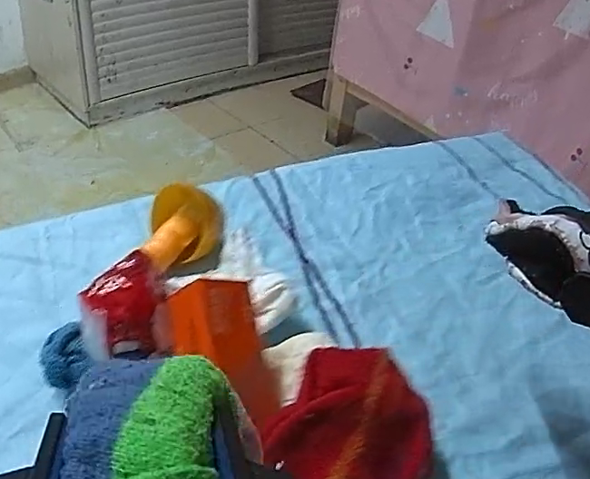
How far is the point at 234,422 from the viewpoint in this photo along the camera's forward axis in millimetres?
103

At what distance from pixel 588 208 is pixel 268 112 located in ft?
5.823

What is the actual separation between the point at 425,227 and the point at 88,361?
0.222m

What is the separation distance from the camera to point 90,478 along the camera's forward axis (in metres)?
0.084

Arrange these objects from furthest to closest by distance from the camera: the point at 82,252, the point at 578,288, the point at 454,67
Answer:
the point at 454,67, the point at 82,252, the point at 578,288

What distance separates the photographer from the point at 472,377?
0.256 m

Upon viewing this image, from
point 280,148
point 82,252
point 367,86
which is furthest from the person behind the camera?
point 280,148

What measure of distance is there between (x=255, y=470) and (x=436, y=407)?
0.545ft

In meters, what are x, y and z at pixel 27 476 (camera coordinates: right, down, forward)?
(-0.043, 0.040, 0.080)

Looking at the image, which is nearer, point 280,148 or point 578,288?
point 578,288

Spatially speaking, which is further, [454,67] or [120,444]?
[454,67]

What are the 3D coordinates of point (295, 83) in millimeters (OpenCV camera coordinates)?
(25, -665, 2334)

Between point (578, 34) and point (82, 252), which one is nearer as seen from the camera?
point (82, 252)

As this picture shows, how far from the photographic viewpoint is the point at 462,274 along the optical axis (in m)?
0.314

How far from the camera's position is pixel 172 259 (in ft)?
0.903

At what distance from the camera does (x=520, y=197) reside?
386 mm

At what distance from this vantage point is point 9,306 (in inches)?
9.68

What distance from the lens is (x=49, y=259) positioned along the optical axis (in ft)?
0.903

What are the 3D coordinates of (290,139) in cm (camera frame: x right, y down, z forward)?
(-0.6, -34.8, 193.9)

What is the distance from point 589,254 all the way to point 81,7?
5.906 feet

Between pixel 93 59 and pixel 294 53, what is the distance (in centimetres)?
95.4

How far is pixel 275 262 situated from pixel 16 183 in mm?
1541

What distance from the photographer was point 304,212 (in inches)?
13.18
